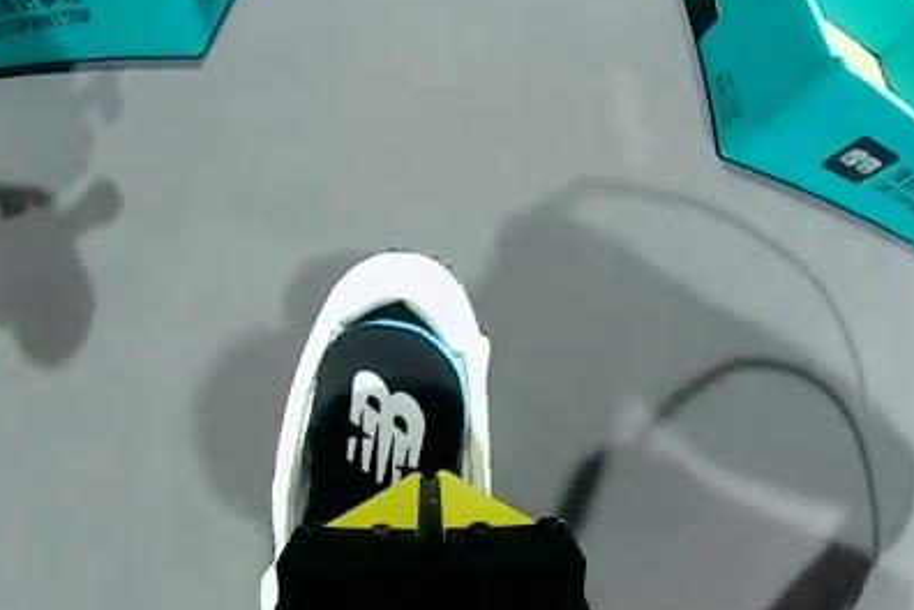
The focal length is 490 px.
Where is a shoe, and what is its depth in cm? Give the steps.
Pixel: (386, 400)
Opposite edges: (280, 434), (487, 459)
Size in the image = √((487 − 280)² + (459 − 434)²) = 209 px
Physical size ≈ 7.7 cm
Distance = focal length × physical size / size in the image = 490 × 7.7 / 209 = 18.1 cm
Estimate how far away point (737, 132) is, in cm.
29.7
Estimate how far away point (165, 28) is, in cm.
26.9
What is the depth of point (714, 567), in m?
0.252
